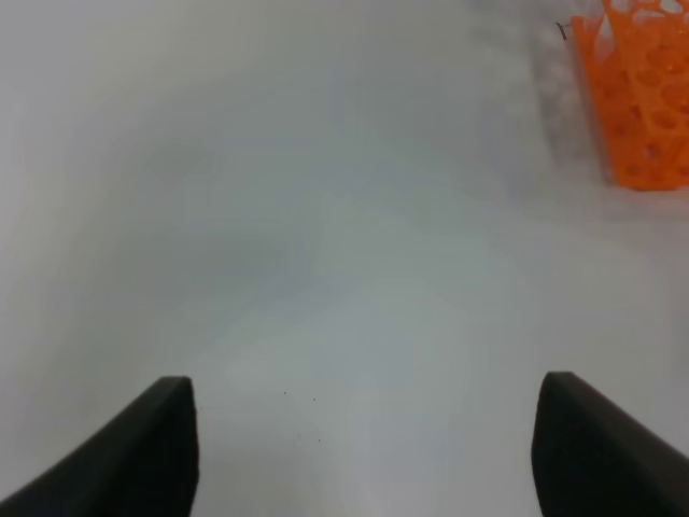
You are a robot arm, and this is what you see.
Pixel x=476, y=311 is how far from pixel x=41, y=311? Answer in metres. Just the number.
Answer:
0.254
In this picture, how far from the camera is pixel x=160, y=227? Answer in metres. Just the number.
Answer:
0.406
What is the distance between the camera and pixel x=476, y=311? Answer in metres. Just the number.
Answer:
0.387
Estimate the distance from the camera to pixel x=162, y=150. Answer in metres. Just the number.
Answer:
0.430
